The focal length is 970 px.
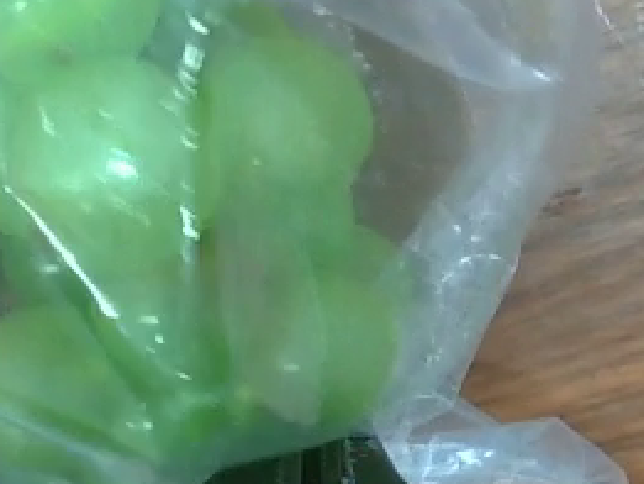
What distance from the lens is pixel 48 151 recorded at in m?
0.094

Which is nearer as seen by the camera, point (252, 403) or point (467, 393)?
point (252, 403)

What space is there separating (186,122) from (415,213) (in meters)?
0.036

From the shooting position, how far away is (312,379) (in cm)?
10.3

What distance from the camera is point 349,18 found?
0.365 feet

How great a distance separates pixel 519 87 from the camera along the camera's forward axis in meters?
0.120

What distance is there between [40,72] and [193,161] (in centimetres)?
1.7

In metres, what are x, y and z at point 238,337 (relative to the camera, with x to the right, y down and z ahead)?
(-0.009, 0.010, 0.100)

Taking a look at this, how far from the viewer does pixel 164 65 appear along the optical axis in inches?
3.91

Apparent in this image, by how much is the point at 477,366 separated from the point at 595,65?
0.170ft

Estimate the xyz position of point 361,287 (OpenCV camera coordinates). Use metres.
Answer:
(0.004, 0.005, 0.108)

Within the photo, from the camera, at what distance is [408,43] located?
0.374 feet

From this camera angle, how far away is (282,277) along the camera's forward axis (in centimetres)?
10.3

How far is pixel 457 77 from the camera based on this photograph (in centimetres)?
11.7

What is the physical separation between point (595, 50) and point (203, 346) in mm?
70

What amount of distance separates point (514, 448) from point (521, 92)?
66mm

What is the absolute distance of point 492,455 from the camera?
6.17 inches

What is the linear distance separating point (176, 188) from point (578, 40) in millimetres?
60

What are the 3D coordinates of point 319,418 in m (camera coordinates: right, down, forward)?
(0.000, 0.019, 0.105)
